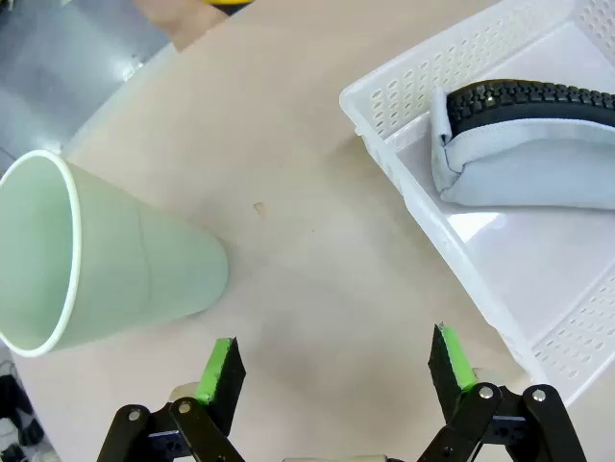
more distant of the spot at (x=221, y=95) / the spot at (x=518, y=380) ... the spot at (x=221, y=95)
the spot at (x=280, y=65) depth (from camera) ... 28 centimetres
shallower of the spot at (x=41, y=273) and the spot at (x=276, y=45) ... the spot at (x=41, y=273)
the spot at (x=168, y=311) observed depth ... 19 centimetres
